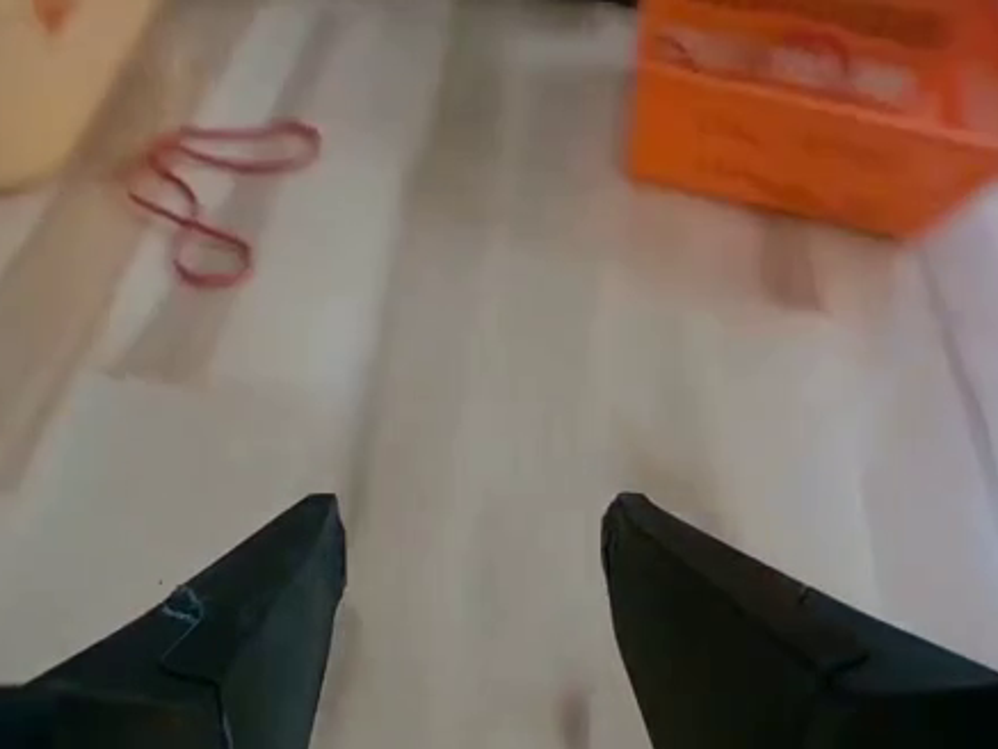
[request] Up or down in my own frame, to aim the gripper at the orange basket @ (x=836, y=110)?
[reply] Move up.
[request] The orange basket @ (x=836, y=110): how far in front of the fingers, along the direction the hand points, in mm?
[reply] Around 188 mm forward.
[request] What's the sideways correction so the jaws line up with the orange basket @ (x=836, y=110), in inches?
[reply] About 5.5 in to the right, I think.
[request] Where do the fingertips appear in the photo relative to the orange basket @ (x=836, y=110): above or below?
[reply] In the photo, the fingertips are below the orange basket @ (x=836, y=110).
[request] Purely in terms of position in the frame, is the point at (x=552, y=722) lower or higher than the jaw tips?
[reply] The point at (x=552, y=722) is lower in the frame.
